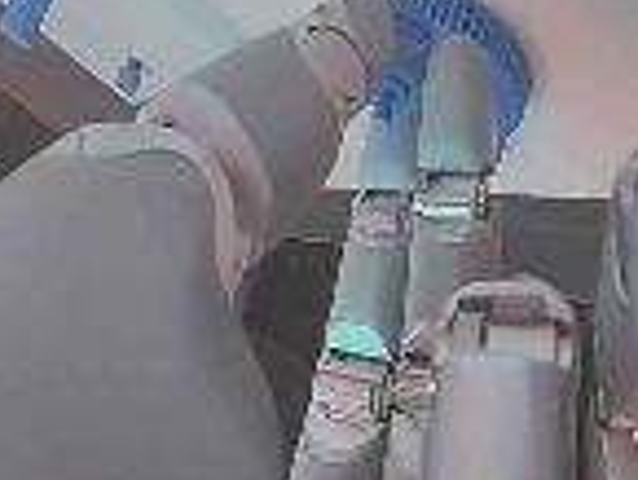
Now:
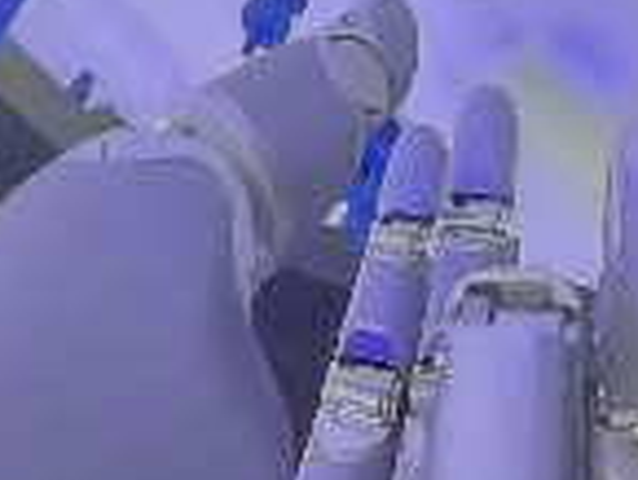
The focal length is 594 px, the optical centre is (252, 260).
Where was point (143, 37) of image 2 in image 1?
out of view
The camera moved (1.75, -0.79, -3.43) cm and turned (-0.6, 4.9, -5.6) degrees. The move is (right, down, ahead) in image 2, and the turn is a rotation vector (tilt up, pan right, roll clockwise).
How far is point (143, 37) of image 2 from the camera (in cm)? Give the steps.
In image 1: out of view, so can't triangulate
Estimated depth ≈ 25.1 cm
